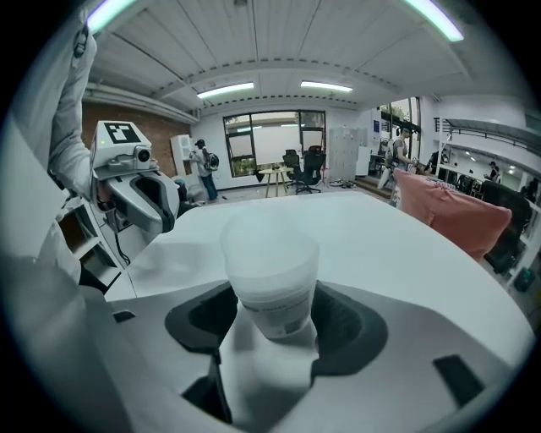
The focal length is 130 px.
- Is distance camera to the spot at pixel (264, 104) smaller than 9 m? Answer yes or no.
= yes
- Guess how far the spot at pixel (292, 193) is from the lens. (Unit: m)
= 3.54
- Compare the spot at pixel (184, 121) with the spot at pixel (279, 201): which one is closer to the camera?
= spot at pixel (279, 201)
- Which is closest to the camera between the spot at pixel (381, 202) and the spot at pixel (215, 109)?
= spot at pixel (381, 202)
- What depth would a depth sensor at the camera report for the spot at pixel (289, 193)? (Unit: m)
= 3.58
